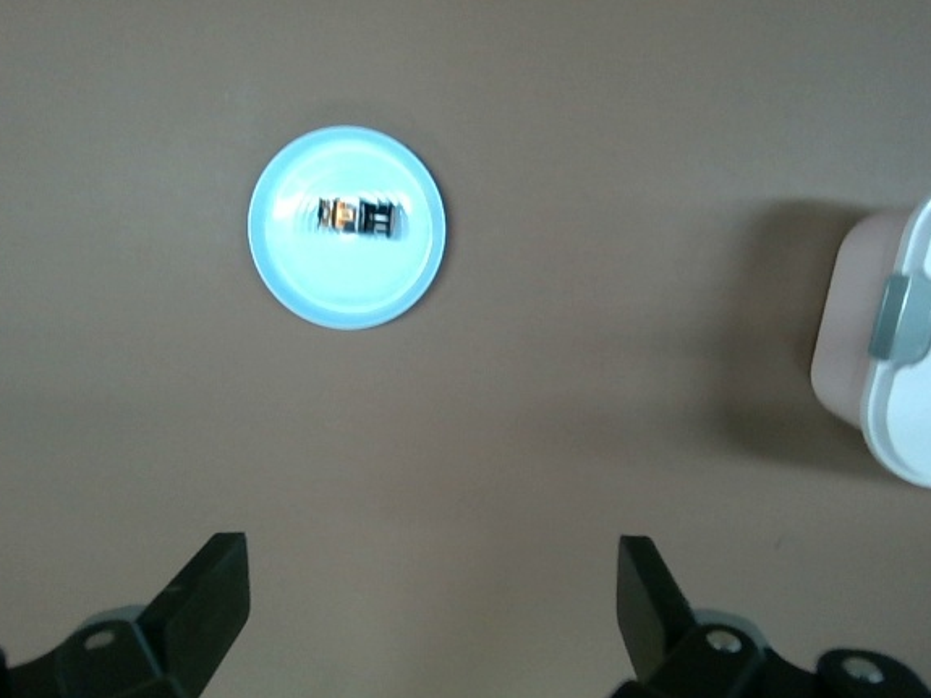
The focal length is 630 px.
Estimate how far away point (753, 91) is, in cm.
57.9
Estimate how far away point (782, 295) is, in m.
0.60
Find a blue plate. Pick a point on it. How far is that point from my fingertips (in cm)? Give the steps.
Where the fingertips would meet: at (433, 569), depth ≈ 16.4 cm
Blue plate: at (340, 280), depth ≈ 60.3 cm
Ahead = object depth − fingertip depth = 60.3 − 16.4 = 43.9 cm
Right of the fingertips ≈ -11.7 cm
Down from the fingertips ≈ -11.2 cm
Straight-line distance = √(ahead² + right² + down²) = √(43.9² + (-11.7)² + (-11.2)²) = 46.8 cm
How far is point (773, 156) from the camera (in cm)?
58.6
